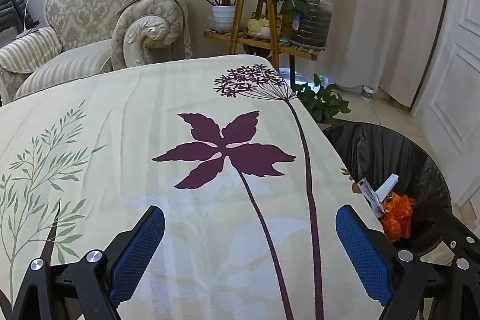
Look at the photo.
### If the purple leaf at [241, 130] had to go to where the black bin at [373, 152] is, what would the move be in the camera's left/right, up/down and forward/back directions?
right: 240 millimetres, down: 28 millimetres, forward: 139 millimetres

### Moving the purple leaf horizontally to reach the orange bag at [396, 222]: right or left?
right

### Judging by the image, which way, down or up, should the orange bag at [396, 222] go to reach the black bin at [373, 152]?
up

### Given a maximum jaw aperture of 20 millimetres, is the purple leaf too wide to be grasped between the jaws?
yep

